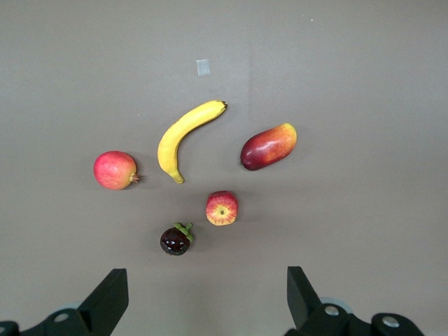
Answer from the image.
- Specify the displacement of the fingertips to the banana at (183, 135), resolved along the gripper's left-right, up-down and forward-back axes. In metres, please. No need to be exact. Answer in a sentence.
- Travel 0.07 metres left, 0.10 metres up and 0.38 metres forward.
- What's the approach-axis offset to the fruits at (175, 241) from the fingertips in metres? No need to be exact. Tell me briefly.
- Approx. 0.37 metres.
- In the approach direction, what's the distance between the fingertips and the apple at (221, 208) in metres? No need to be exact. Tell me briefly.
- Roughly 0.36 metres ahead of the tips.
- The fruits at (175, 241), left of the hand or right of it? Tell me briefly.
- Left, judging by the image.
